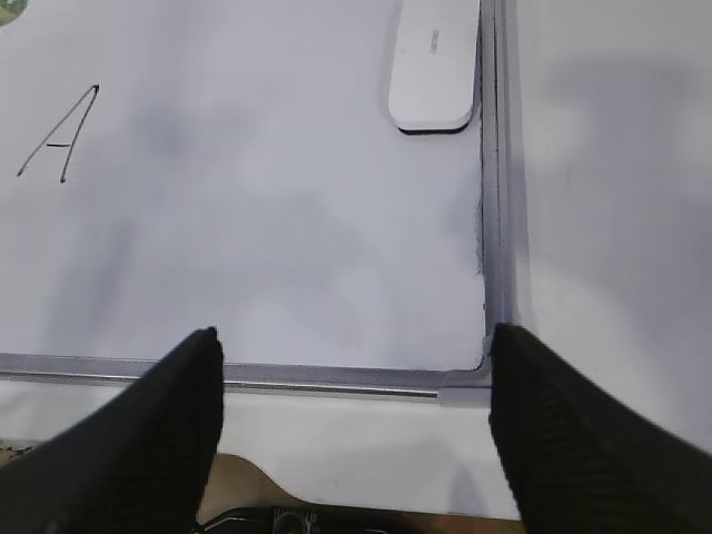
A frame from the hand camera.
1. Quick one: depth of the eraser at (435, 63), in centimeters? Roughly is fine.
around 40 cm
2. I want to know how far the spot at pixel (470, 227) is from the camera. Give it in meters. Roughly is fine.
around 0.38 m
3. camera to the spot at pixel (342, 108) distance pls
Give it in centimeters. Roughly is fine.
around 45 cm
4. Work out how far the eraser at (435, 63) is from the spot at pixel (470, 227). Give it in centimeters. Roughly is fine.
around 13 cm
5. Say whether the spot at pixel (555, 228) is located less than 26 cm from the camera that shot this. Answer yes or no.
no
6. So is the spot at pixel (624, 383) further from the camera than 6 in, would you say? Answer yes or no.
yes
